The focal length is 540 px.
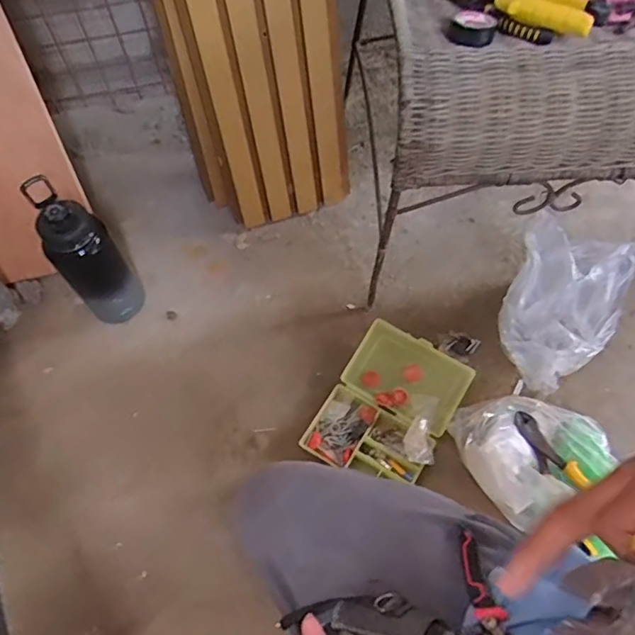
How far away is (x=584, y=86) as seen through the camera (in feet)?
1.858

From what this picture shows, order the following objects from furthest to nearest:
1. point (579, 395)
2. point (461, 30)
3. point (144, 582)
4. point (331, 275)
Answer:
point (331, 275) > point (579, 395) > point (144, 582) > point (461, 30)

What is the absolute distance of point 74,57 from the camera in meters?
1.001

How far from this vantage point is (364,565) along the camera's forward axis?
0.519m

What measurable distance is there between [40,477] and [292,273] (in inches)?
19.18

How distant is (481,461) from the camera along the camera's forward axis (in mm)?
722

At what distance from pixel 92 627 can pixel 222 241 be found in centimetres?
61.0

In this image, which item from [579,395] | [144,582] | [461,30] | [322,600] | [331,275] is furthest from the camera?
[331,275]

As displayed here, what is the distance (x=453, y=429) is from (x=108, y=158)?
0.800m

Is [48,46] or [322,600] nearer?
[322,600]

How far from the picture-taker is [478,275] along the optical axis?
934mm

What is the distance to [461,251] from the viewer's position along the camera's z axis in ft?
3.123

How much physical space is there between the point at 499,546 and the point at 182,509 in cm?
43.8

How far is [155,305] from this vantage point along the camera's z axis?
890 millimetres

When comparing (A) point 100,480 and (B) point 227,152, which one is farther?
(B) point 227,152

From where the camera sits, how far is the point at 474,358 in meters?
0.846

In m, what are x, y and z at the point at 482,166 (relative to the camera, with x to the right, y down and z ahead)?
(0.187, -0.171, 0.606)

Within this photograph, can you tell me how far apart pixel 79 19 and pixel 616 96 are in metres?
0.895

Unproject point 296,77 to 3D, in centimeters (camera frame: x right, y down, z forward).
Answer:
(-3.2, -36.3, 80.9)

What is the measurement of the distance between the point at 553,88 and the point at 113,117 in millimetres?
846

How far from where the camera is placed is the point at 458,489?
0.751 m

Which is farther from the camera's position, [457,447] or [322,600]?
[457,447]

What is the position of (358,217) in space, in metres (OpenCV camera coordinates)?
(0.077, -0.188, 1.011)
